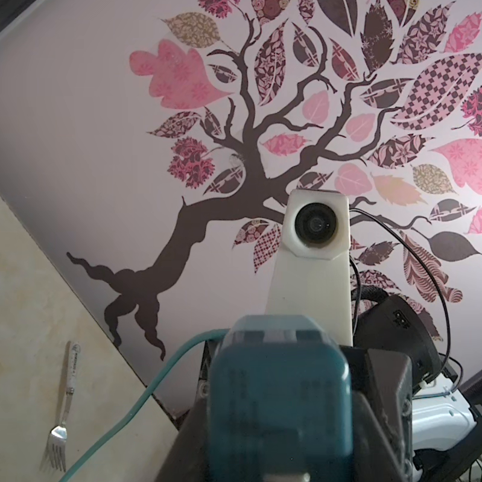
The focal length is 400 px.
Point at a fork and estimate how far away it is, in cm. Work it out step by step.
Location: (57, 443)
Edges: (55, 469), (69, 342)
Span in pixels = √((69 - 55)² + (469 - 342)²) = 128 px
True span ≈ 16.0 cm
Distance from the camera = focal length × true span / span in pixels = 400 × 16.0 / 128 = 50.0 cm
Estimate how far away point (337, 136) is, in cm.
72.3
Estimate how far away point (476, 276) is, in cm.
72.8
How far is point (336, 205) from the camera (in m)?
0.21
